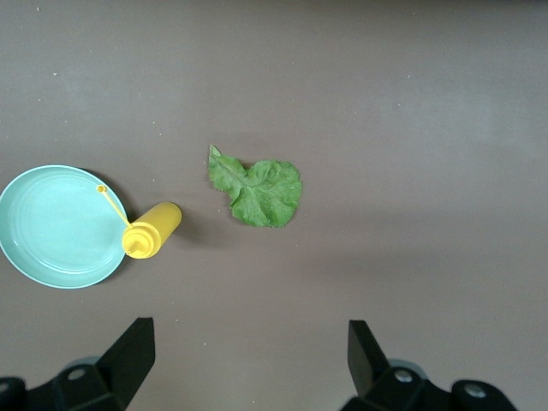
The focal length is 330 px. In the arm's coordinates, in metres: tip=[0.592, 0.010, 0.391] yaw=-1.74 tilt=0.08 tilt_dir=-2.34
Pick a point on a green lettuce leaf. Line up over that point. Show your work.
Green lettuce leaf: at (257, 192)
Where the gripper would land: (251, 206)
Gap right in the picture ~ 0.009 m
Gap up in the picture ~ 0.023 m
Picture right, in the arm's axes = (cos(yaw), sin(yaw)) = (cos(-1.74), sin(-1.74)) = (-0.168, -0.986)
Picture up, in the arm's axes = (-sin(yaw), cos(yaw)) = (0.986, -0.168)
Move = gap right * picture right + gap up * picture up = 0.009 * (-0.168, -0.986) + 0.023 * (0.986, -0.168) = (0.021, -0.013) m
New position = tip + move = (0.592, 0.010) + (0.021, -0.013) = (0.613, -0.003) m
Distance to move = sqrt(0.021**2 + (-0.013)**2) = 0.025 m
Already lined up (within 0.02 m)? 0.025 >= 0.02, so no
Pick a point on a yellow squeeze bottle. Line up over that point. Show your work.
Yellow squeeze bottle: at (153, 229)
Where the gripper would land: (251, 206)
Gap right in the picture ~ -0.121 m
Gap up in the picture ~ -0.005 m
Picture right, in the arm's axes = (cos(yaw), sin(yaw)) = (cos(-1.74), sin(-1.74)) = (-0.168, -0.986)
Picture up, in the arm's axes = (-sin(yaw), cos(yaw)) = (0.986, -0.168)
Move = gap right * picture right + gap up * picture up = -0.121 * (-0.168, -0.986) + (-0.005) * (0.986, -0.168) = (0.015, 0.120) m
New position = tip + move = (0.592, 0.010) + (0.015, 0.120) = (0.607, 0.130) m
Distance to move = sqrt(0.015**2 + 0.120**2) = 0.121 m
Already lined up (within 0.02 m)? 0.121 >= 0.02, so no
